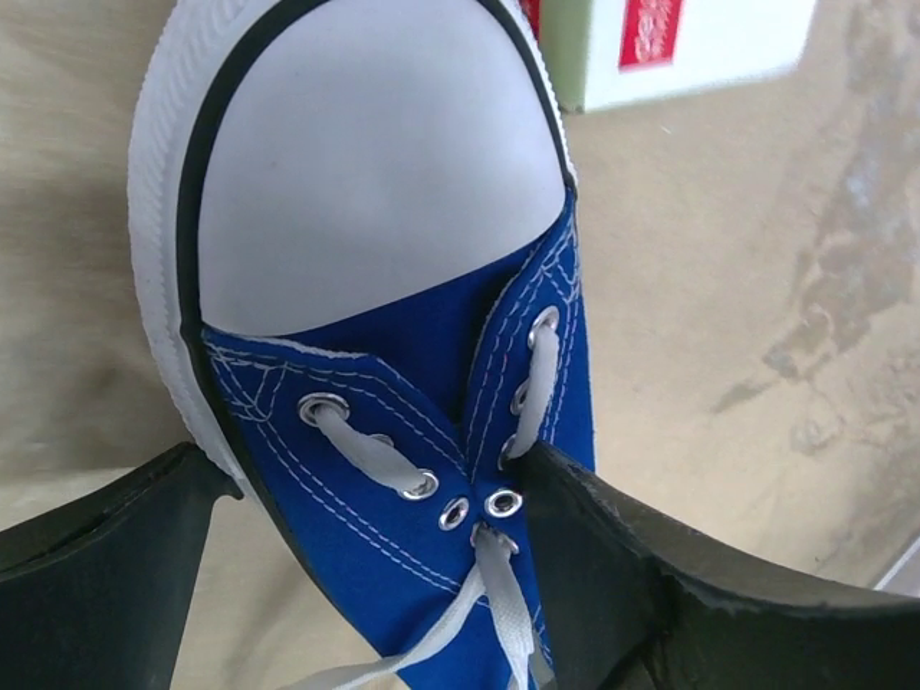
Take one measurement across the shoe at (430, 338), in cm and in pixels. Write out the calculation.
Actual size ≈ 8.6 cm
Edges: (155, 355), (585, 330)
Size in the image = √((585 − 155)² + (355 − 330)²) = 431 px
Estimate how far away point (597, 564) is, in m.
0.094
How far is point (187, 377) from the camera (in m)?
0.108
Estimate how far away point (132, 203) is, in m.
0.097
